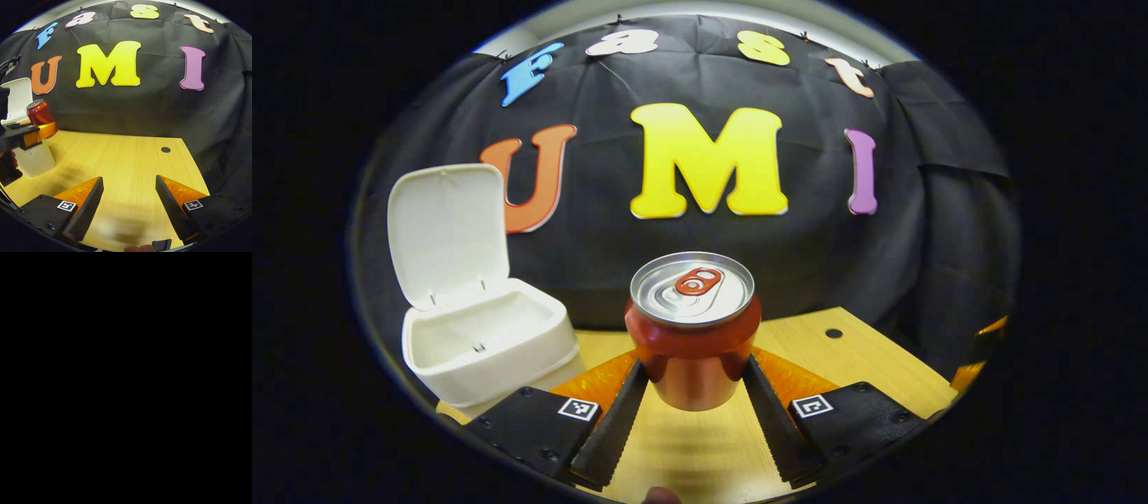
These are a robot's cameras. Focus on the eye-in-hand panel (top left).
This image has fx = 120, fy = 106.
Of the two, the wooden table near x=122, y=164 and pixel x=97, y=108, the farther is pixel x=97, y=108.
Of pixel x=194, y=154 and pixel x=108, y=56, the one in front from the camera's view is pixel x=108, y=56.
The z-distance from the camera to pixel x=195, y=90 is 47.1 cm.
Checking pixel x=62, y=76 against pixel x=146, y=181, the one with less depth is pixel x=146, y=181.
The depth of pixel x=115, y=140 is 66.3 cm.
